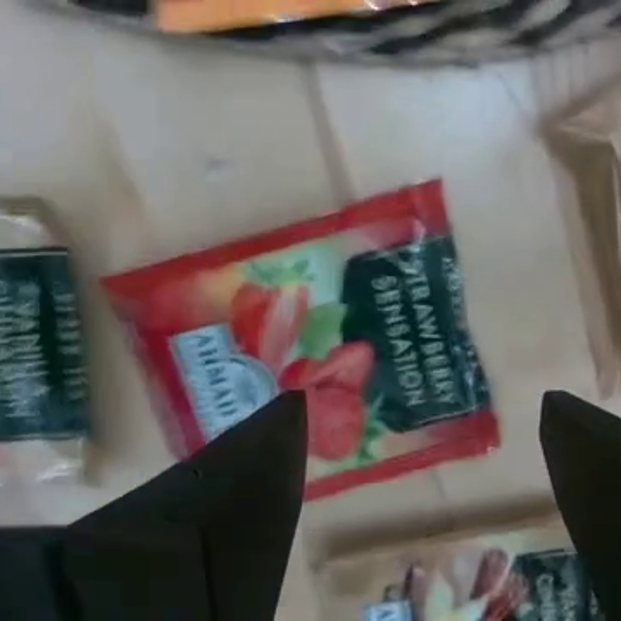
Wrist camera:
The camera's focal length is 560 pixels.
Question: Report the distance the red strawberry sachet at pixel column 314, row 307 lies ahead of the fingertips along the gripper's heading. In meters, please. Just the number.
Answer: 0.021

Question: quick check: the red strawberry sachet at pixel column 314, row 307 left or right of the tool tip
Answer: left

